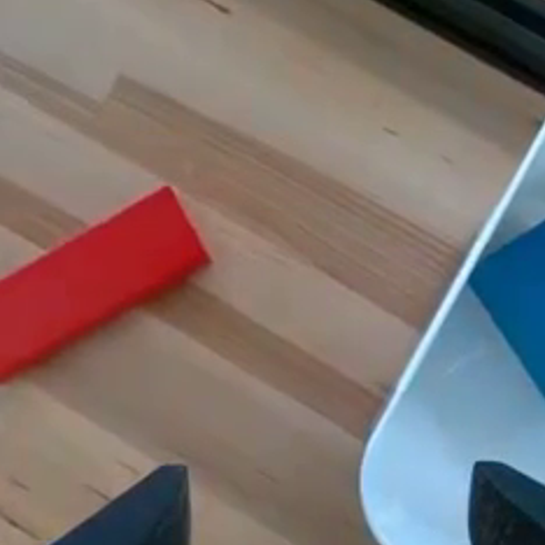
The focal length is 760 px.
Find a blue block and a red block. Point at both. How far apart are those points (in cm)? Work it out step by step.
Blue block: at (539, 282), depth ~ 23.9 cm
Red block: at (140, 250), depth ~ 26.1 cm
Offset in the image plane ~ 13.0 cm
Depth offset = 26.1 - 23.9 = 2.2 cm
Total distance = sqrt(offset in the image plane**2 + depth offset**2) = sqrt(13.0**2 + 2.2**2) = 13.2 cm
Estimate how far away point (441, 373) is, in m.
0.27
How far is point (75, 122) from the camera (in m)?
0.28
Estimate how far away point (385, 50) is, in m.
0.28
